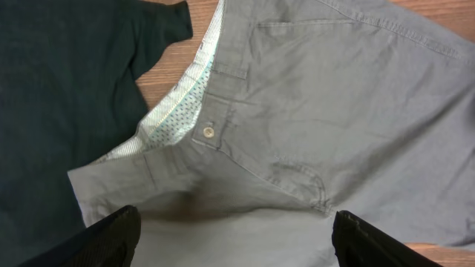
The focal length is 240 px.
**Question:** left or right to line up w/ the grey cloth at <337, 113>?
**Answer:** Right.

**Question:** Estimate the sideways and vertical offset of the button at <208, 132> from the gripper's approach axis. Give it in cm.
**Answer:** In the end effector's frame, pointing the fingers straight at the button at <208, 132> calls for a shift of 4.1 cm to the left and 7.1 cm down.

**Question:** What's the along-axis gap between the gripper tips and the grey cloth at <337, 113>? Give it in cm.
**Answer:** Looks like 25.7 cm.

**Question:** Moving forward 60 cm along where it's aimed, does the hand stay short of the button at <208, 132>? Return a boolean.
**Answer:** false

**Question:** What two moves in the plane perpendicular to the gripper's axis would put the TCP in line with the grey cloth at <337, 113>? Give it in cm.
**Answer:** You'd move 14.3 cm to the right and 5.5 cm down.

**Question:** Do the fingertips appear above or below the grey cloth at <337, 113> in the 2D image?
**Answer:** In the 2D image, the fingertips are below the grey cloth at <337, 113>.

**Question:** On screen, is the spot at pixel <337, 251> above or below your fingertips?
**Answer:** In the photo, the spot at pixel <337, 251> is below the fingertips.

